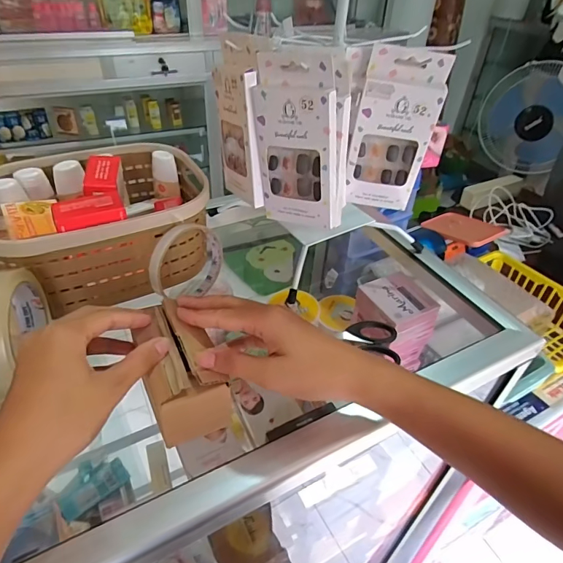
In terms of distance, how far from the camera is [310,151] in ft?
1.17

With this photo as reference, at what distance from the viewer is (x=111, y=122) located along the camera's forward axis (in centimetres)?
250.7

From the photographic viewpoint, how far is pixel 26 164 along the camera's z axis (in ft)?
1.41

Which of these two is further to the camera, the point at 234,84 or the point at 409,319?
the point at 409,319

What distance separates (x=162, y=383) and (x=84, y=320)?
67mm

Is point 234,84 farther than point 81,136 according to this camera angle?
No

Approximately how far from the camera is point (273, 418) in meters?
0.54

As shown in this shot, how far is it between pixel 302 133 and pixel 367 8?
84.16 inches

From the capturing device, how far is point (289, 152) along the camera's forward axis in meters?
0.37

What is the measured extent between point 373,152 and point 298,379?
9.02 inches

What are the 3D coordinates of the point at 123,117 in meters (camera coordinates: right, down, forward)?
(-0.936, -0.975, 2.483)

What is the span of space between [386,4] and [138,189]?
77.65 inches

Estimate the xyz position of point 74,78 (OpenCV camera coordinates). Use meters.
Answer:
(-0.733, -0.720, 1.484)

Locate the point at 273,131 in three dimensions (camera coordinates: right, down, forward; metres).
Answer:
(-0.007, -0.127, 0.355)

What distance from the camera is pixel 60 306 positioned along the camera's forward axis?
0.39 metres

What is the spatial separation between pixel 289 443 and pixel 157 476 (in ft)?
1.52

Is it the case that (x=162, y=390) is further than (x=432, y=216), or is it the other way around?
(x=432, y=216)

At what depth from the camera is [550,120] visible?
1530mm

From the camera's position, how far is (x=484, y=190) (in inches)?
42.98

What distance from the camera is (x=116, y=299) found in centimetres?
41.6

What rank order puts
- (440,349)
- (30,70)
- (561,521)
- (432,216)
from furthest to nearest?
(30,70)
(432,216)
(440,349)
(561,521)

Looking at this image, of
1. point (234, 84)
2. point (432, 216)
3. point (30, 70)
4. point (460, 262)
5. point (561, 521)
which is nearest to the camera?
point (561, 521)

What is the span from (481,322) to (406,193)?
16.7 cm
